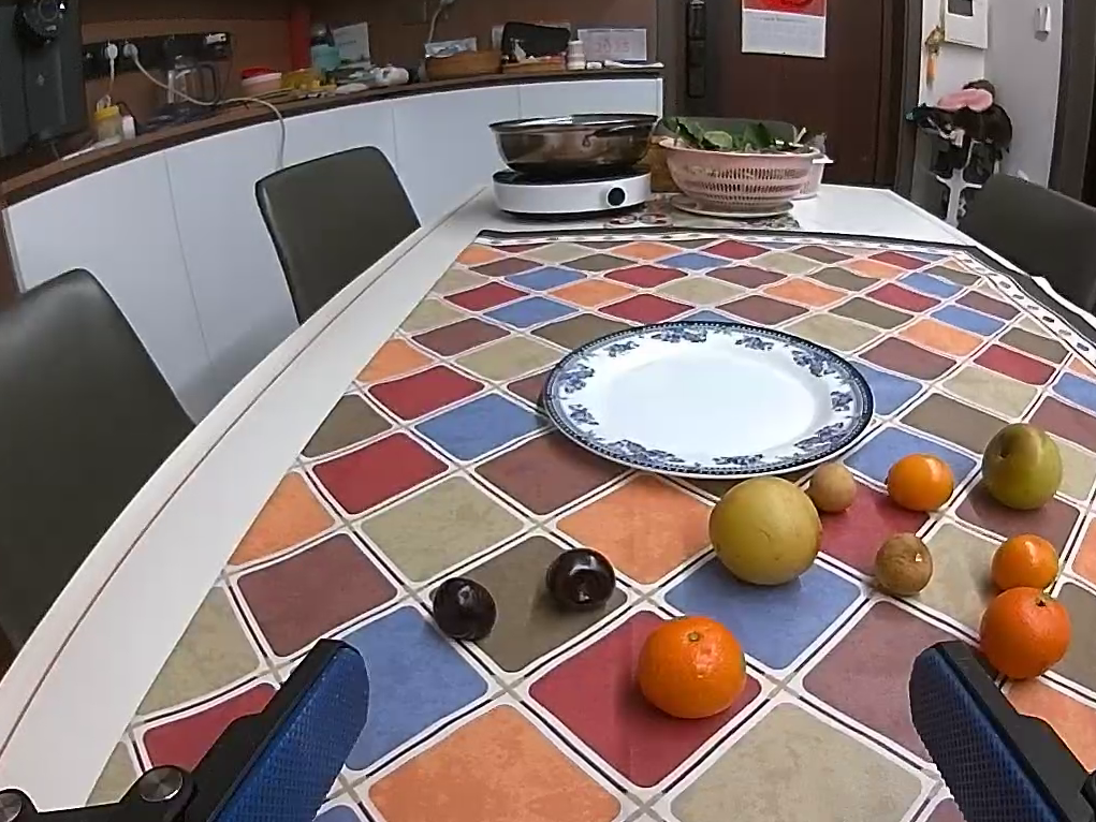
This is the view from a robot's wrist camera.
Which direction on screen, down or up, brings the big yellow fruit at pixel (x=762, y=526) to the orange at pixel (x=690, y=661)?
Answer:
Down
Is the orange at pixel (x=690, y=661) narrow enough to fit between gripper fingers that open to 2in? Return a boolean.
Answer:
True
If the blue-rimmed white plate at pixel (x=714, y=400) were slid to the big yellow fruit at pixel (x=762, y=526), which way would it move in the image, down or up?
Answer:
Down
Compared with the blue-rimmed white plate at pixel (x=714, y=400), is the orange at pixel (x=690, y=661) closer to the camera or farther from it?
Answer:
Closer
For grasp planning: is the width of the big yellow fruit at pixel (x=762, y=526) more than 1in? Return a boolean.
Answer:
True
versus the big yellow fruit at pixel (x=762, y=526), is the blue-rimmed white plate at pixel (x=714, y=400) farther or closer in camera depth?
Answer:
Farther
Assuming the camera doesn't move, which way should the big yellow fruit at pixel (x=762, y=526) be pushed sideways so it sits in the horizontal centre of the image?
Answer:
Left
